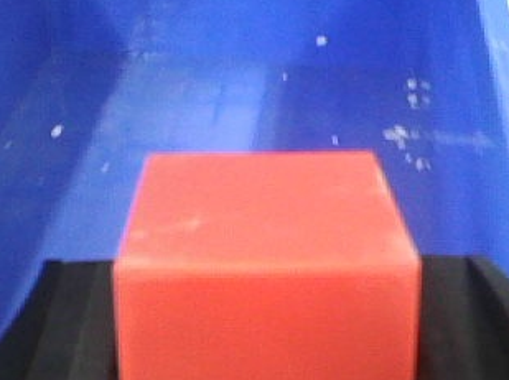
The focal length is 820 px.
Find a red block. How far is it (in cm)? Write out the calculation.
Pixel: (267, 318)
Opposite edges: (116, 331), (419, 331)
Size in pixels = 419 − 116 = 303 px
Physical size ≈ 3.4 cm
Depth = focal length × physical size ÷ size in pixels = 820 × 3.4 ÷ 303 = 9.2 cm
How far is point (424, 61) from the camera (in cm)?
63.7
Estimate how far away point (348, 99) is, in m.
0.636
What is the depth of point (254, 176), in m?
0.110
